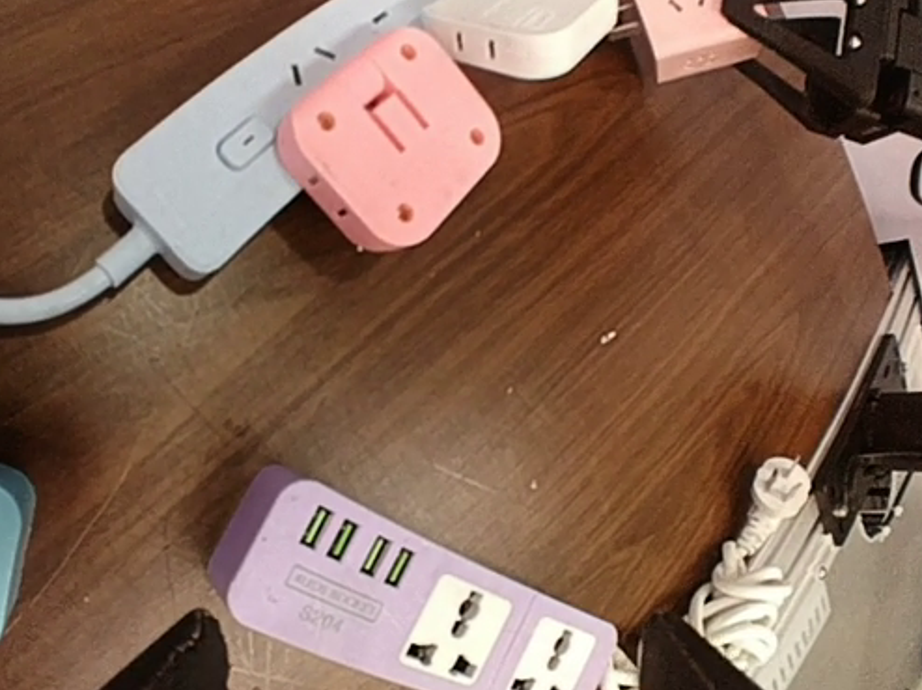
Input: Which of the white plug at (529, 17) or the pink adapter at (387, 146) leaves more empty space between itself and the bottom of the image?
Output: the white plug
Input: To pass between the white plug and the pink adapter without going around either, which side of the pink adapter should the fingers skim past, right or left?
Output: right
Input: If this photo were printed on thin paper and viewed through the back against a light, would the pink adapter appear to the right or left of the white plug?
Output: right
